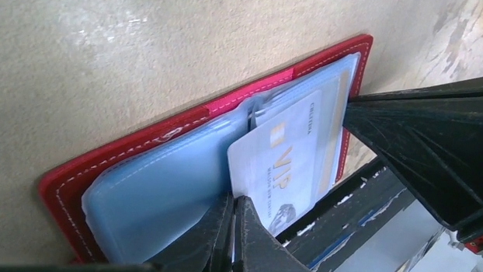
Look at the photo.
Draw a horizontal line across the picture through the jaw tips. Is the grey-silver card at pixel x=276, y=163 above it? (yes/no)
yes
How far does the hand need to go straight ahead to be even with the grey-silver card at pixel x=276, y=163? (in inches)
0.7
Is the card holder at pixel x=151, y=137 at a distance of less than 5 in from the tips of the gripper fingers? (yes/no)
yes
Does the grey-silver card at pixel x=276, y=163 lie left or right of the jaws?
right
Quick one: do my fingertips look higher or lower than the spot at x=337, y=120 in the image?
lower
